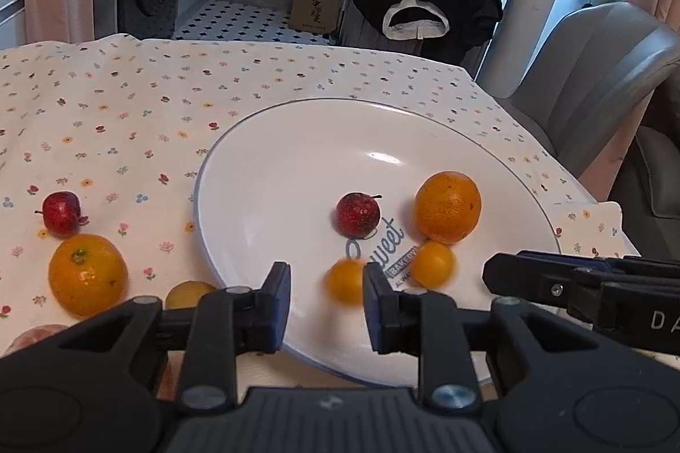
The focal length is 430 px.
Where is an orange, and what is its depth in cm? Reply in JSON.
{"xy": [86, 273], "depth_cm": 16.0}
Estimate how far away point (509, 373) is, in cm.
7.2
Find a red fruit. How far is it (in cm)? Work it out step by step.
Location: (357, 211)
Endpoints: (357, 192), (357, 238)
Apparent span = 238 - 192 = 46 px
Actual span ≈ 2.6 cm
Distance from the camera = focal length × actual span / apparent span = 430 × 2.6 / 46 = 24.3 cm
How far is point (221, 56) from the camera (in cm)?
39.4
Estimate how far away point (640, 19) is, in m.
0.83
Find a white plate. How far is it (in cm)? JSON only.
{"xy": [271, 182], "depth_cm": 24.8}
